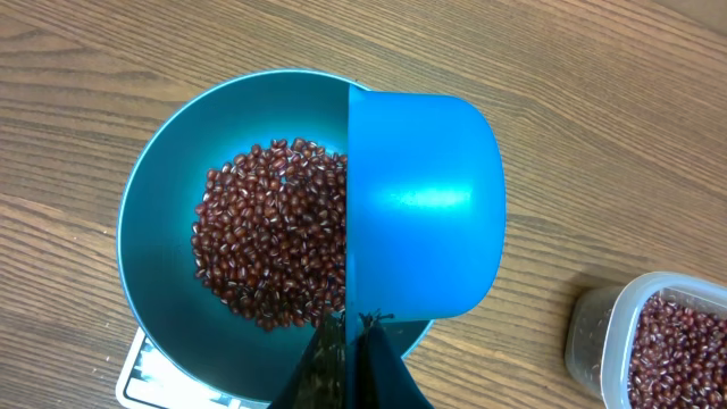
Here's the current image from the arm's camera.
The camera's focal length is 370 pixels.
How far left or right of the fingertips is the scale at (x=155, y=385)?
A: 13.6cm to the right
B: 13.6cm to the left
B
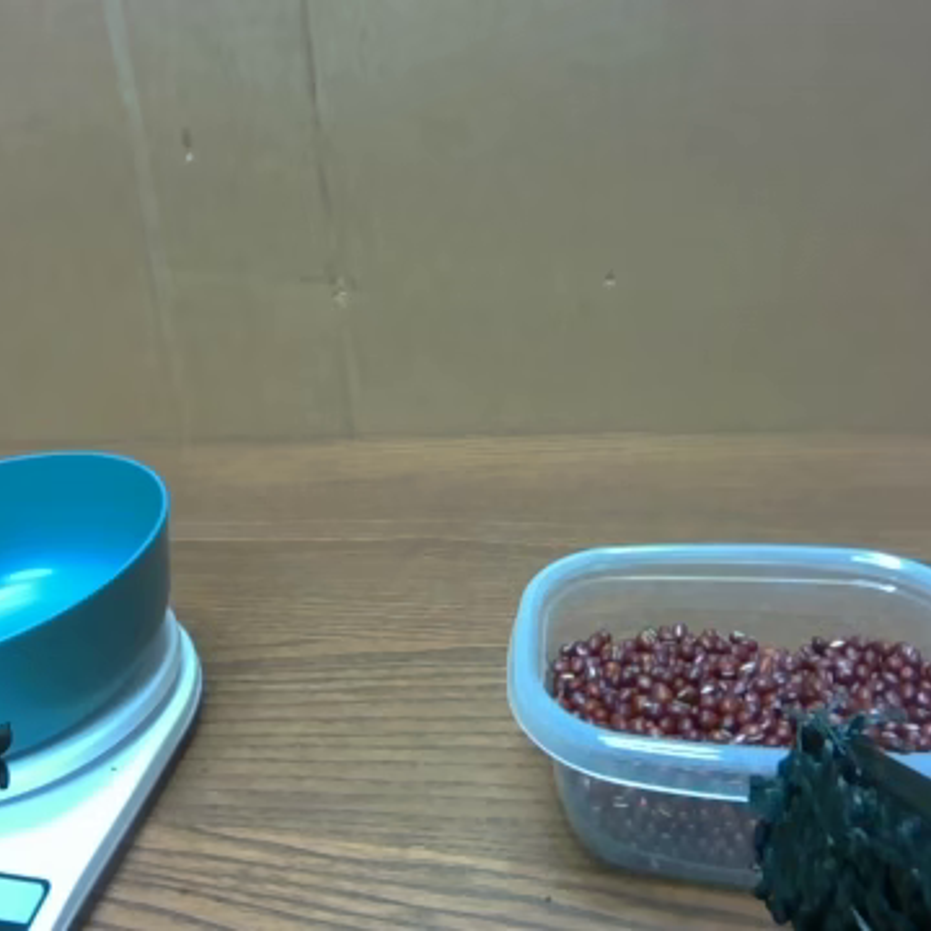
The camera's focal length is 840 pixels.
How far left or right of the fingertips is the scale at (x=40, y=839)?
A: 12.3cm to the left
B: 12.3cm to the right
A
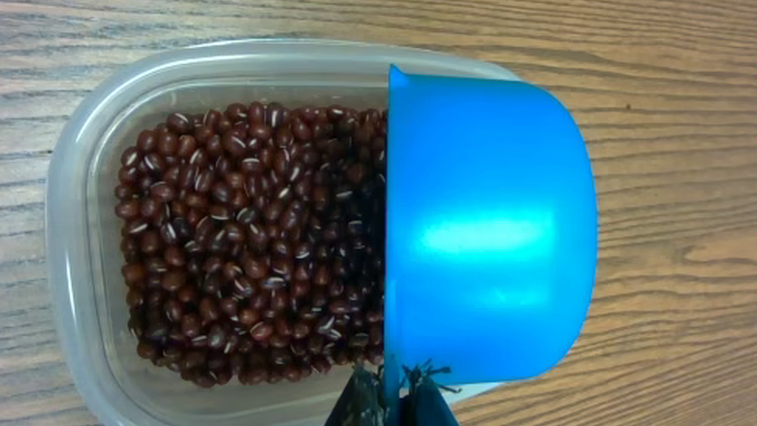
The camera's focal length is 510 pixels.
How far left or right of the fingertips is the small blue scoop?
1.9cm to the right
